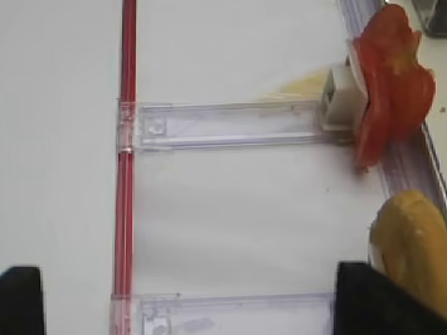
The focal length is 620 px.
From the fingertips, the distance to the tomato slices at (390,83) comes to 28.0 cm.
